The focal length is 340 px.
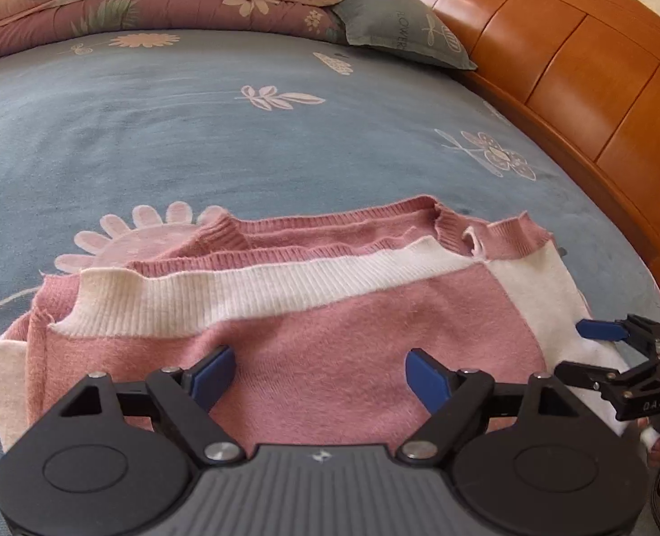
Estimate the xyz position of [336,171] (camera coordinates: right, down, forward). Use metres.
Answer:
(0.007, -0.092, 0.312)

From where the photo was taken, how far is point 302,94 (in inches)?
16.74

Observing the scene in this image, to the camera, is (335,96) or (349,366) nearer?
(349,366)

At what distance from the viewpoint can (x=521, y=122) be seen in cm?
74.9

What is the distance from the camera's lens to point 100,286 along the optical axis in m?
0.137

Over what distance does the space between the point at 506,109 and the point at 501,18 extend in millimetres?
331

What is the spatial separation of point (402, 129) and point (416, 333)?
14.29 inches

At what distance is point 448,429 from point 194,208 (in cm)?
21.8

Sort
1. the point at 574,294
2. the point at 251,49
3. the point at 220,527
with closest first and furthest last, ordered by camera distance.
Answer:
the point at 220,527
the point at 574,294
the point at 251,49

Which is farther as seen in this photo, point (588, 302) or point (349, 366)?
point (588, 302)

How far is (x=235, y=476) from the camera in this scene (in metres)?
0.051

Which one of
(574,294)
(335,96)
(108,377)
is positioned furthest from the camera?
(335,96)

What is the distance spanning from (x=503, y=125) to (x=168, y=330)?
90.3 centimetres

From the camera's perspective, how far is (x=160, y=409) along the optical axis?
74 mm

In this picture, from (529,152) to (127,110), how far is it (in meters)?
0.798

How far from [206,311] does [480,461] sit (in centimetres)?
13.8

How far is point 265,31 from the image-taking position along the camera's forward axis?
672mm

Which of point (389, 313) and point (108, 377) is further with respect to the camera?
point (389, 313)

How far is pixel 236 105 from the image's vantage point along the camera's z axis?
1.155 feet

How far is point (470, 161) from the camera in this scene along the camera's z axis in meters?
0.465

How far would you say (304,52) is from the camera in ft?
2.006

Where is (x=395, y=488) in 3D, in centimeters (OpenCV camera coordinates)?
(1.2, 3.9, 5.0)

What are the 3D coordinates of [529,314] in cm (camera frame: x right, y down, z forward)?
(15.4, 3.5, 22.5)
